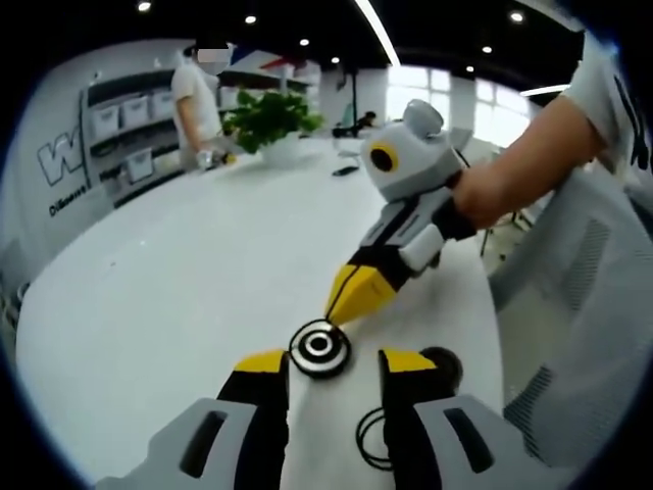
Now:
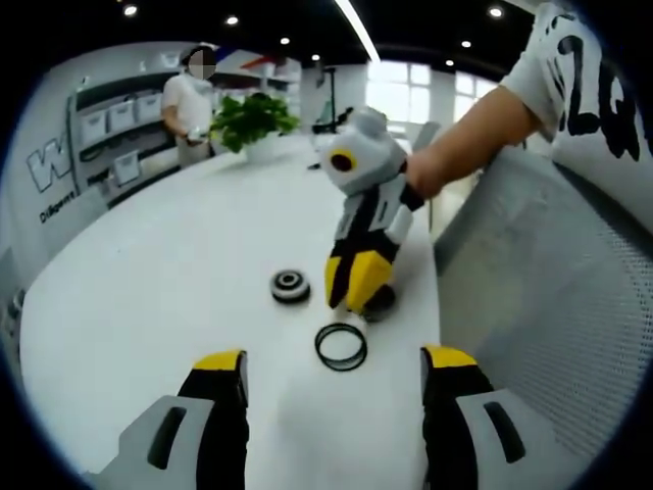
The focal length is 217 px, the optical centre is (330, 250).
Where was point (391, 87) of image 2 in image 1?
[411, 92]
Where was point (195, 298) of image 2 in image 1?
[190, 350]
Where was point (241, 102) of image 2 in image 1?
[259, 99]
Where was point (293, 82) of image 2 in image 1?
[312, 84]
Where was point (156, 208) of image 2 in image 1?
[160, 213]
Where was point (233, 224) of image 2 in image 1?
[243, 242]
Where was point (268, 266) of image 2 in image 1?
[289, 313]
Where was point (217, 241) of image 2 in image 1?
[223, 265]
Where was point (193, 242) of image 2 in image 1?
[193, 263]
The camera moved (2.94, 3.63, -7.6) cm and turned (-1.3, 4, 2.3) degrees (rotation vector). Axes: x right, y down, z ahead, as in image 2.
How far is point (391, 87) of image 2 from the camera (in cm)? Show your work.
Same point in image 1: (411, 92)
Lens distortion: too large to triangulate
Depth by eye ≈ 348.2 cm
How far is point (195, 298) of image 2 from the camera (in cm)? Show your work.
Same point in image 1: (190, 350)
Lens distortion: too large to triangulate
Depth by eye ≈ 22.3 cm
